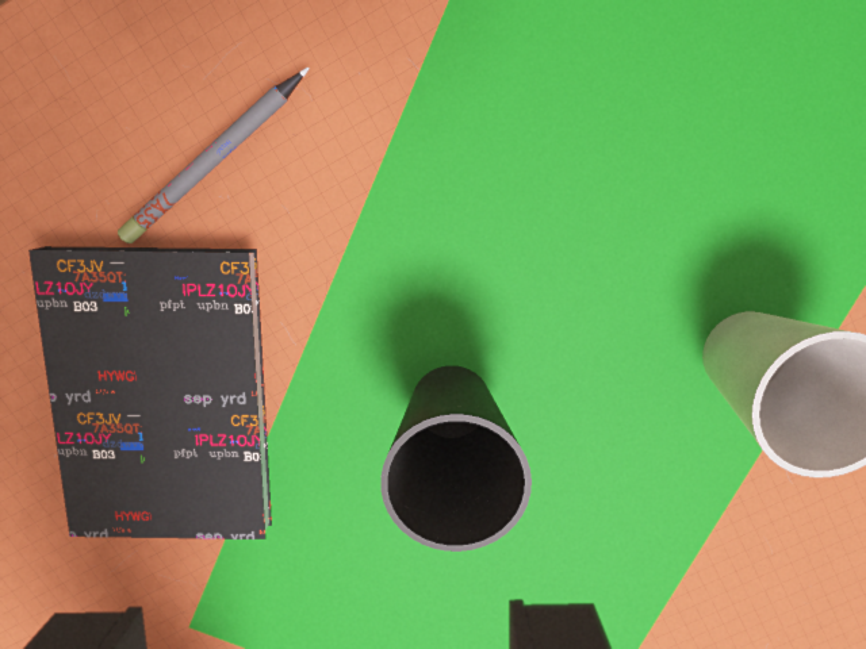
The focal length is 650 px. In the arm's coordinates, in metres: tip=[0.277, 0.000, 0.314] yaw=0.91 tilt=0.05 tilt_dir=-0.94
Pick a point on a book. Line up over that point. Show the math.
Book: at (156, 390)
Going straight down, the gripper lands at: (405, 299)
Offset right in the image ≈ -0.141 m
Offset up in the image ≈ -0.046 m
Image right, in the arm's axes = (cos(yaw), sin(yaw)) = (cos(0.91), sin(0.91)) = (0.614, 0.790)
Image up, in the arm's axes = (-sin(yaw), cos(yaw)) = (-0.790, 0.614)
Move = offset right × image right + offset up × image up = -0.141 × (0.614, 0.790) + (-0.046) × (-0.790, 0.614) = (-0.050, -0.140) m
New position = tip + move = (0.277, 0.000) + (-0.050, -0.140) = (0.227, -0.140) m
Distance to move = √((-0.050)² + (-0.140)²) = 0.149 m
Already lined up (within 0.02 m)? 0.149 ≥ 0.02, so no
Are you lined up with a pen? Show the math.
Pen: at (210, 158)
Going straight down, the gripper lands at: (405, 299)
Offset right in the image ≈ -0.100 m
Offset up in the image ≈ 0.080 m
Image right, in the arm's axes = (cos(yaw), sin(yaw)) = (cos(0.91), sin(0.91)) = (0.614, 0.790)
Image up, in the arm's axes = (-sin(yaw), cos(yaw)) = (-0.790, 0.614)
Move = offset right × image right + offset up × image up = -0.100 × (0.614, 0.790) + 0.080 × (-0.790, 0.614) = (-0.125, -0.030) m
New position = tip + move = (0.277, 0.000) + (-0.125, -0.030) = (0.152, -0.030) m
Distance to move = √((-0.125)² + (-0.030)²) = 0.129 m
Lined up (within 0.02 m)? 0.129 ≥ 0.02, so no
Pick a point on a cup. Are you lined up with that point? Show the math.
Cup: at (455, 465)
Going straight down, the gripper lands at: (405, 299)
Offset right in the image ≈ 0.028 m
Offset up in the image ≈ -0.086 m
Image right, in the arm's axes = (cos(yaw), sin(yaw)) = (cos(0.91), sin(0.91)) = (0.614, 0.790)
Image up, in the arm's axes = (-sin(yaw), cos(yaw)) = (-0.790, 0.614)
Move = offset right × image right + offset up × image up = 0.028 × (0.614, 0.790) + (-0.086) × (-0.790, 0.614) = (0.085, -0.031) m
New position = tip + move = (0.277, 0.000) + (0.085, -0.031) = (0.362, -0.031) m
Distance to move = √(0.085² + (-0.031)²) = 0.090 m
Lined up (within 0.02 m)? 0.090 ≥ 0.02, so no
